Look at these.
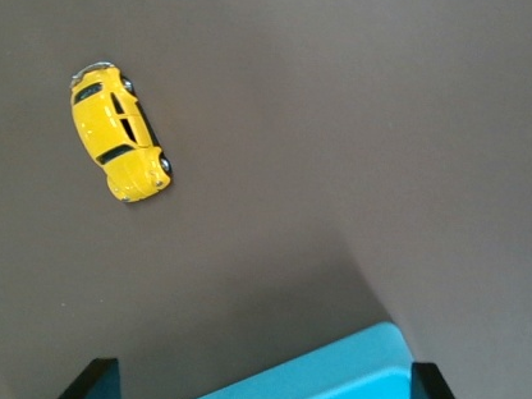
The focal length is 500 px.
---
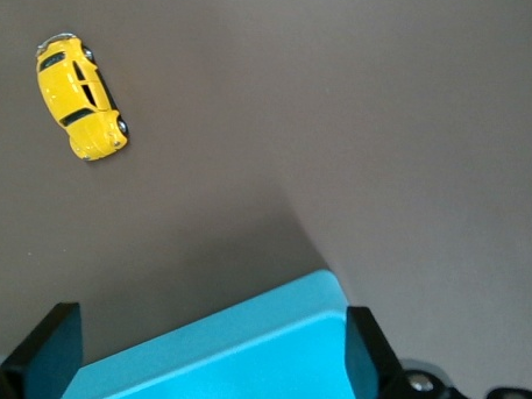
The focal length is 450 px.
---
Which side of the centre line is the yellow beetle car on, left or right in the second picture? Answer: left
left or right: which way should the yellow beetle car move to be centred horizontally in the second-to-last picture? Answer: right
